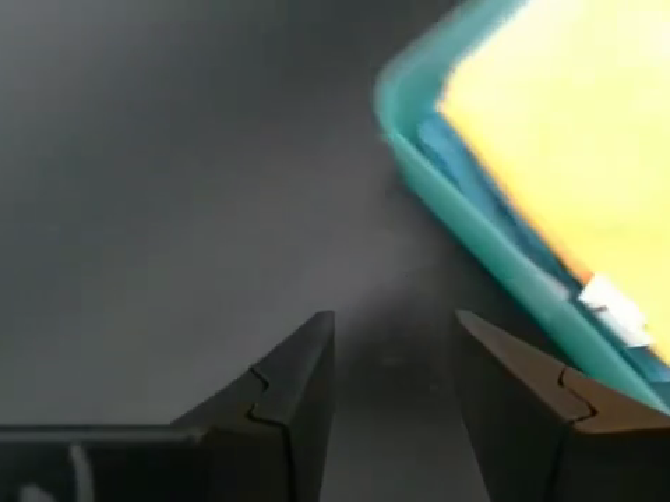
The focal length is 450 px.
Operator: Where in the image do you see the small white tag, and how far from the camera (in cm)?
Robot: (613, 310), 14.3 cm
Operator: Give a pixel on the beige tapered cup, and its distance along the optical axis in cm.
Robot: Not in the image.
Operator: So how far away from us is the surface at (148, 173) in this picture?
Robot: 23.2 cm.
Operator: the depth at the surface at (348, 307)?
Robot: 21.2 cm.
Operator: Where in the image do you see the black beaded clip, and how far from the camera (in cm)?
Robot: Black beaded clip not visible.
